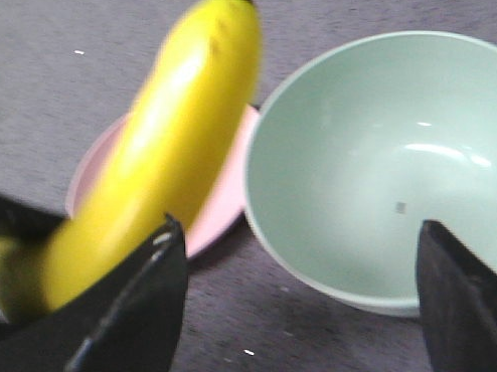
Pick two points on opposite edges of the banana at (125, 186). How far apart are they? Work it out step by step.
Real span ≈ 14.2 cm
Opposite edges: (7, 316), (261, 38)
Span in the image = √((261 − 7)² + (316 − 38)²) = 377 px
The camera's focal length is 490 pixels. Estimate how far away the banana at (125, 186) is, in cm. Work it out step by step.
Distance = focal length × real span ÷ span in the image = 490 × 14.2 ÷ 377 = 18.5 cm
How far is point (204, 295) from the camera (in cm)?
37.5
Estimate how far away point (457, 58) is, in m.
0.33
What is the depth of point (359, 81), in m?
0.38
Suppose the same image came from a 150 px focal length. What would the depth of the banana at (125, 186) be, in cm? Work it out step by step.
Distance = focal length × real span ÷ span in the image = 150 × 14.2 ÷ 377 = 5.6 cm
